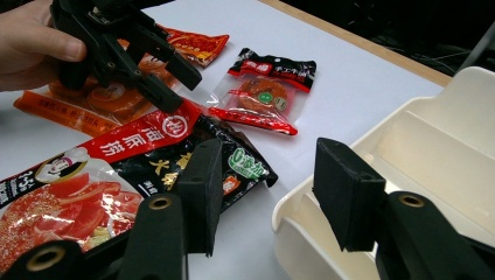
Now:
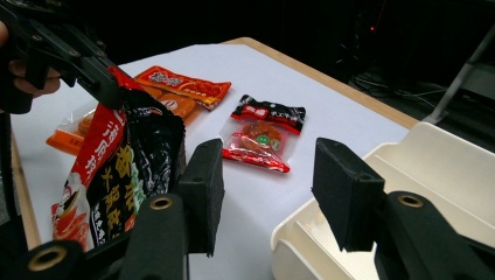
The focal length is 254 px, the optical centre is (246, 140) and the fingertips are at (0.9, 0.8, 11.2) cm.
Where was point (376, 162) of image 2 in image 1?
[407, 119]
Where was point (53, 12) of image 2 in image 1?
out of view
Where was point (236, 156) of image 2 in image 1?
[233, 117]
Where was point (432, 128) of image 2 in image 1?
[486, 75]
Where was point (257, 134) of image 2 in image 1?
[258, 91]
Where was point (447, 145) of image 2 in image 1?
out of view
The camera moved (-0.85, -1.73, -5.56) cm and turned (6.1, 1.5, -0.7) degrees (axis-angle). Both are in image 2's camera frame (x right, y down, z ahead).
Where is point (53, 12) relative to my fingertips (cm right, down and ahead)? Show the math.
In image 1: out of view, so can't triangulate
Estimated depth ≈ 20.6 cm
Right of the camera ≈ -15.8 cm
Down from the camera ≈ -10.6 cm
Offset = (right, down, depth) - fingertips = (-15.8, -10.6, 20.6) - (0.9, 0.8, 11.2) = (-16.7, -11.4, 9.4) cm
Between the fingers? no
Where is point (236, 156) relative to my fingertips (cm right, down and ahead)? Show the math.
In image 1: (233, 117)
Lens distortion: small
With the camera's turn undone = (233, 117) rotated by (-6.1, -1.5, 0.7) degrees = (226, 144)
Disparity in y = 144 - 156 = -12 px
Pixels from centre = 144 - 140 = 4 px
Depth = (focal length · move down - pixels from centre · move ahead) / disparity = (254 · (-1.73) - 4 · (-5.56)) / (-12) = (-439.42 - (-22.24)) / (-12) = -417.18 / (-12) = 34.8 cm
Right of the camera = (x - centre x) · depth / focal length = (236 - 246) · 34.8 / 254 = -1.4 cm
Down from the camera = (y - centre y) · depth / focal length = (156 - 140) · 34.8 / 254 = 2.2 cm
Offset = (right, down, depth) - fingertips = (-1.4, 2.2, 34.8) - (0.9, 0.8, 11.2) = (-2.3, 1.4, 23.6) cm
Between the fingers? no
